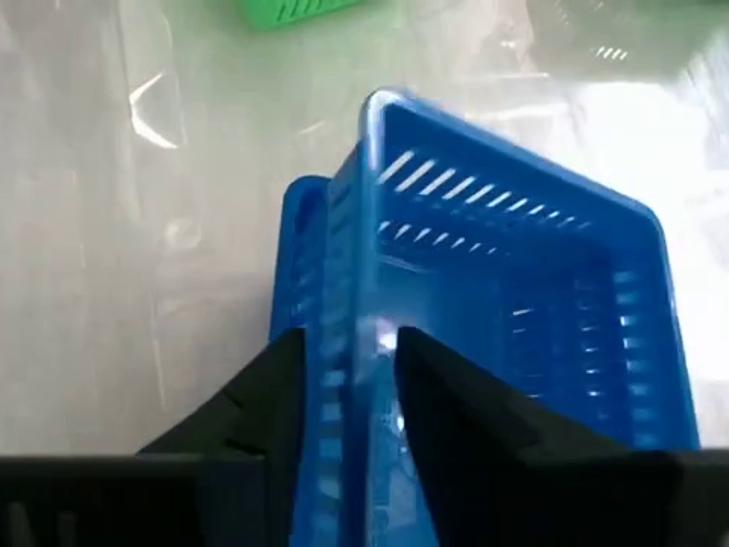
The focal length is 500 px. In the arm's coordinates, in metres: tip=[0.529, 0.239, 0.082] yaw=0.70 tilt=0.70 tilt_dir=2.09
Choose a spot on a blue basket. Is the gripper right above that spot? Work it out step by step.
Blue basket: at (456, 240)
Spot straight below the gripper: (366, 358)
Error right in the image ≈ 0.044 m
Error up in the image ≈ 0.049 m
Image right, in the arm's axes = (cos(yaw), sin(yaw)) = (cos(0.70), sin(0.70)) = (0.765, 0.644)
Image up, in the arm's axes = (-sin(yaw), cos(yaw)) = (-0.644, 0.765)
Move = error right × image right + error up × image up = 0.044 × (0.765, 0.644) + 0.049 × (-0.644, 0.765) = (0.002, 0.066) m
New position = tip + move = (0.529, 0.239) + (0.002, 0.066) = (0.531, 0.305) m
Length of the move = √(0.002² + 0.066²) = 0.066 m
Lined up (within 0.02 m)? 0.066 ≥ 0.02, so no
